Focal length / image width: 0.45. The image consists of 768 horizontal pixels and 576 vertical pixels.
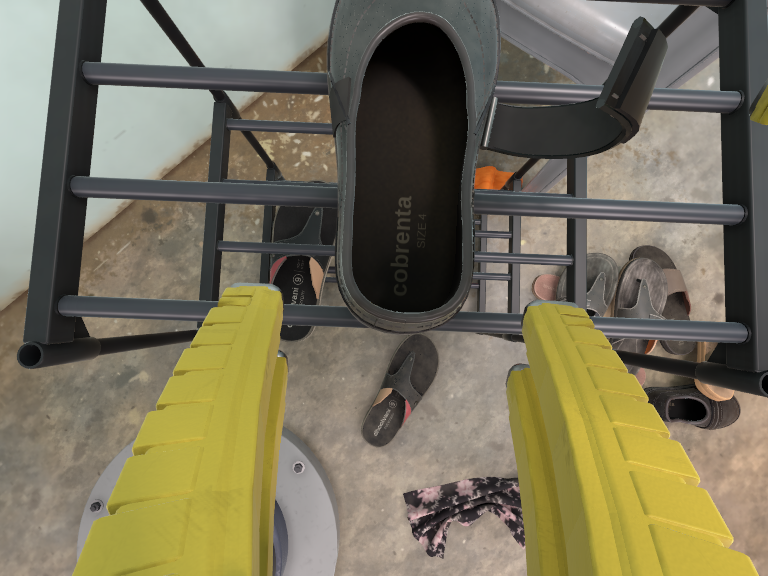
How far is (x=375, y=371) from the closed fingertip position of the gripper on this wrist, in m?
0.704

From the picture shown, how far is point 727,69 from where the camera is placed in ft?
0.769

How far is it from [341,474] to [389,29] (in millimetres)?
842

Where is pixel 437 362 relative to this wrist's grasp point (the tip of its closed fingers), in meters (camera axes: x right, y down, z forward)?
(0.113, 0.144, 0.666)

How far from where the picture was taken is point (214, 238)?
409 mm

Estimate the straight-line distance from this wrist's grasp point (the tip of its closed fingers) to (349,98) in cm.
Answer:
11.4

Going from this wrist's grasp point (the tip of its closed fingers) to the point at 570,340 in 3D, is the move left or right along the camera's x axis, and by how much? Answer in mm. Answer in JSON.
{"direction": "right", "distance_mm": 51}

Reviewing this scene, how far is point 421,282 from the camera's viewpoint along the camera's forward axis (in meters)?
0.193

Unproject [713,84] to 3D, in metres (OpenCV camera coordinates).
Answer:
(0.802, -0.495, 0.884)

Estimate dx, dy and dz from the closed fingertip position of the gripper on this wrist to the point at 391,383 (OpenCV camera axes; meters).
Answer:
(0.009, 0.181, 0.629)

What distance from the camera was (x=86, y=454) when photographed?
2.653 ft

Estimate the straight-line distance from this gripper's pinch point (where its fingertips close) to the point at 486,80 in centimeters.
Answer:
13.0

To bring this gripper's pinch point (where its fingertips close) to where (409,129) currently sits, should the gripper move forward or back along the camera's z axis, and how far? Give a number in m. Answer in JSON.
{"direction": "forward", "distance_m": 0.056}

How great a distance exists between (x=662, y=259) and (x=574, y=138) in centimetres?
87.8

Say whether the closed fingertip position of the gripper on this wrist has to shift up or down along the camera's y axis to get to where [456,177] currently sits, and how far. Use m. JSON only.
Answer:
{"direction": "up", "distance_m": 0.083}

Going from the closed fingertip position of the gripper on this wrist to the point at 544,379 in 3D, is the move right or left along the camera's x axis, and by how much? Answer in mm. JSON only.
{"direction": "right", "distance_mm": 39}

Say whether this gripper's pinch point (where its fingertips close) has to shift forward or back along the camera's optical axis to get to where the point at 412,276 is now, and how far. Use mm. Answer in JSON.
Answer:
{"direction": "forward", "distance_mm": 48}

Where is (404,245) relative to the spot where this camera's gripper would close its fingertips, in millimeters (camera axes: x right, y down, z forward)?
(4, -45, 50)

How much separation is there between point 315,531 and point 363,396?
28.7cm

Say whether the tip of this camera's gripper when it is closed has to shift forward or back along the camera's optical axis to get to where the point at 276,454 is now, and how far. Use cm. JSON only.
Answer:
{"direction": "back", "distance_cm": 3.2}
